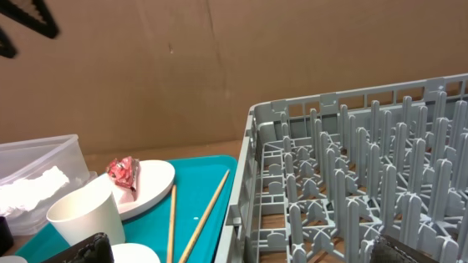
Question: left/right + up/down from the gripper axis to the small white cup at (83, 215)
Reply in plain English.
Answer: The sideways and vertical offset from the gripper's axis to the small white cup at (83, 215) is 18.3 centimeters left and 13.0 centimeters down.

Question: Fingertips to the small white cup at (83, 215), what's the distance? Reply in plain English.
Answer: Distance from the claw tips to the small white cup at (83, 215) is estimated at 28.7 centimeters.

